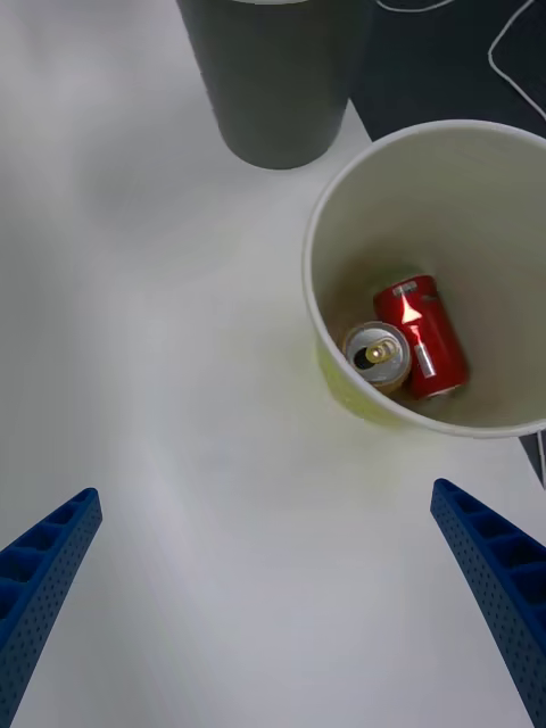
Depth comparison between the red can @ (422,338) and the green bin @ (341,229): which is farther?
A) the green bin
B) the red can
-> B
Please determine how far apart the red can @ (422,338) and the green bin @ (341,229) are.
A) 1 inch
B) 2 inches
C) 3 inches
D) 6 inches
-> D
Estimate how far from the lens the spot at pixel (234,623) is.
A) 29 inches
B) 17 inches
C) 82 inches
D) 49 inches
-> B
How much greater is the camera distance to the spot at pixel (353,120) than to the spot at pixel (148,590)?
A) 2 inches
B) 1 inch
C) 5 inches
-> C
